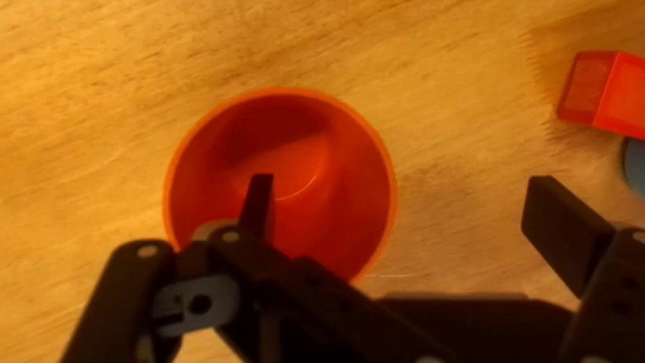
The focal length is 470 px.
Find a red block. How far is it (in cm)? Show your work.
Location: (626, 96)
Opposite edges: (608, 130), (631, 54)
Apparent span = √((631 - 608)² + (130 - 54)²) = 79 px
True span ≈ 3.7 cm
Distance from the camera = focal length · true span / apparent span = 470 · 3.7 / 79 = 22.0 cm
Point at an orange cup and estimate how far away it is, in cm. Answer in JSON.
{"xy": [340, 204], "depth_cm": 21.1}
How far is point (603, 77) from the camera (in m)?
0.223
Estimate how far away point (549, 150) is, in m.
0.255
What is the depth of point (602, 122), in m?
0.224
